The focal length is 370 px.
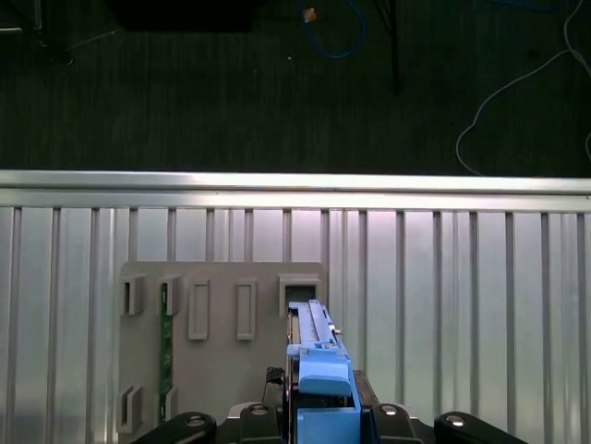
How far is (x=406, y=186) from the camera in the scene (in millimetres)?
383

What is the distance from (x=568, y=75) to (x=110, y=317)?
1.543 metres

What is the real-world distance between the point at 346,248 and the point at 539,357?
0.238 metres

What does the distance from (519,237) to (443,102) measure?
0.967 meters

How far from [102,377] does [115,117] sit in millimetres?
1053

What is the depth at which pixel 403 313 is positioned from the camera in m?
0.382

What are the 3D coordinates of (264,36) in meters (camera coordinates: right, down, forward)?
(-0.104, -0.631, 1.206)

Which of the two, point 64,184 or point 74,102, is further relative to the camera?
point 74,102

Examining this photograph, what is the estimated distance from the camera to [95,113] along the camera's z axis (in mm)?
1195

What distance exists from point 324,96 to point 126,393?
42.17 inches

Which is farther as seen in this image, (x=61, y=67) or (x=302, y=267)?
(x=61, y=67)

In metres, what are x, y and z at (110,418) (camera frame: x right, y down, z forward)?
(-0.189, 0.195, 0.368)

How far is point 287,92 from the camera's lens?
1203 mm

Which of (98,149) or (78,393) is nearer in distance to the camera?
(78,393)

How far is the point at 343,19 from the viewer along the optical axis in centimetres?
121.4

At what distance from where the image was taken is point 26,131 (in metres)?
1.190

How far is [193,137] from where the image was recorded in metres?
1.196

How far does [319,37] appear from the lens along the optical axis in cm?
121.0

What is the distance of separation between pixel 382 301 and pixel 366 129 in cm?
92.5

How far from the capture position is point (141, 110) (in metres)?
1.197

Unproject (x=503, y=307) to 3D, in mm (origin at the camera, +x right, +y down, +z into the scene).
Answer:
(222, 86, 386)
